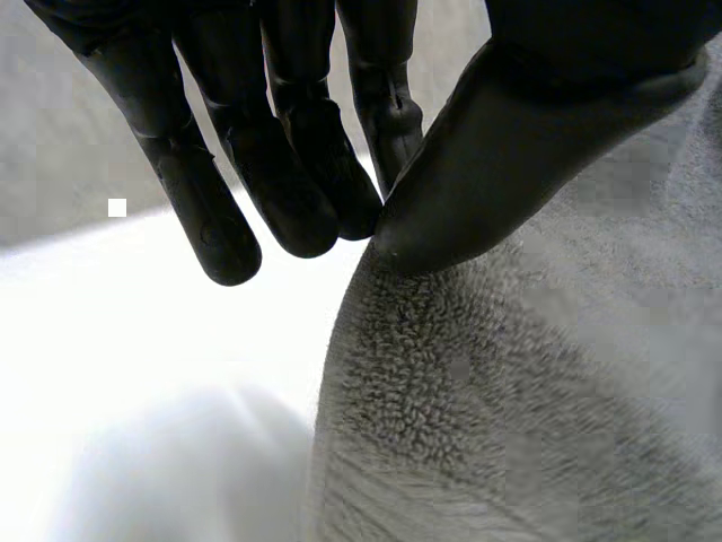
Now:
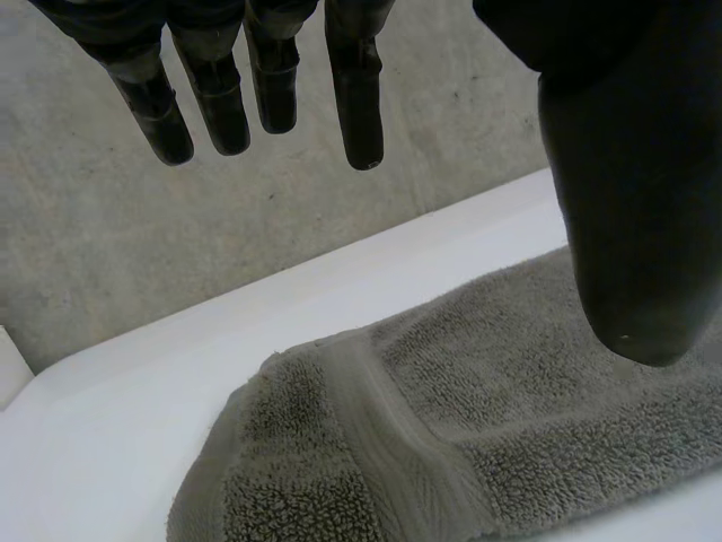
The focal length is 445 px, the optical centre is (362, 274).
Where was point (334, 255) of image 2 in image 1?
[91, 234]
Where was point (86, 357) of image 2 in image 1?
out of view
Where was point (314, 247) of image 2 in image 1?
[67, 222]
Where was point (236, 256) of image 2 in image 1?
out of view
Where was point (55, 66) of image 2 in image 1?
out of view
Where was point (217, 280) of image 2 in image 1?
out of view
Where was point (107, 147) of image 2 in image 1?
out of view
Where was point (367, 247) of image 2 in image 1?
[130, 229]
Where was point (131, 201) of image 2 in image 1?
out of view
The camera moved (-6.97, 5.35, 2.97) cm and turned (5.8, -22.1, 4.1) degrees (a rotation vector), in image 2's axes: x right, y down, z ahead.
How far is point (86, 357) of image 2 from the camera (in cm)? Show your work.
In image 1: out of view, so can't triangulate
Depth by eye ~ 53.4 cm
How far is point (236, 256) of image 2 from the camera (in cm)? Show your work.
In image 1: out of view, so can't triangulate
Depth by eye ~ 60.4 cm
